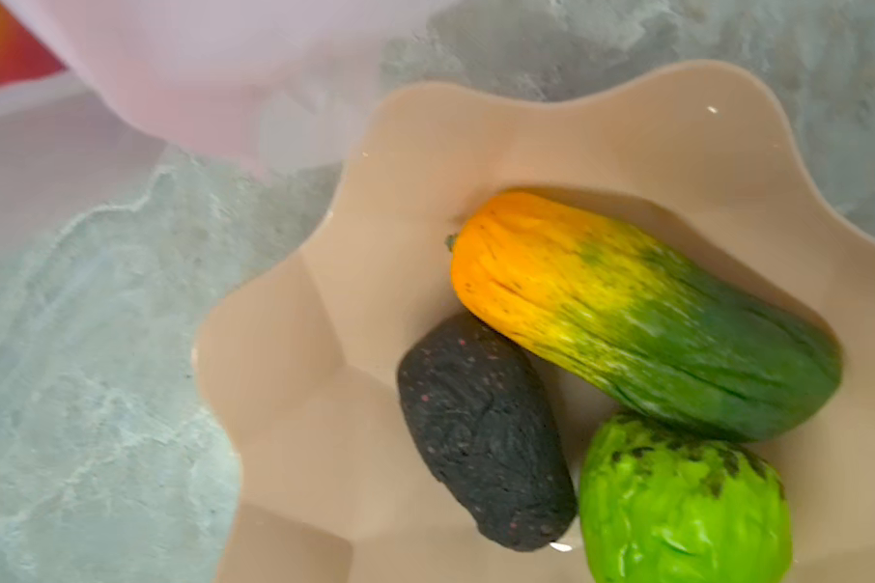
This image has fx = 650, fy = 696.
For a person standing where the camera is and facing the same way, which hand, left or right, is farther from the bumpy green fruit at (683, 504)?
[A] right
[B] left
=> [B]
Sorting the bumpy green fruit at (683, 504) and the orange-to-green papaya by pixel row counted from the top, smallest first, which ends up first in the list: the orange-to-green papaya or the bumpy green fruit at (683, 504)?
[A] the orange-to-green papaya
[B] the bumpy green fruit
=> [A]
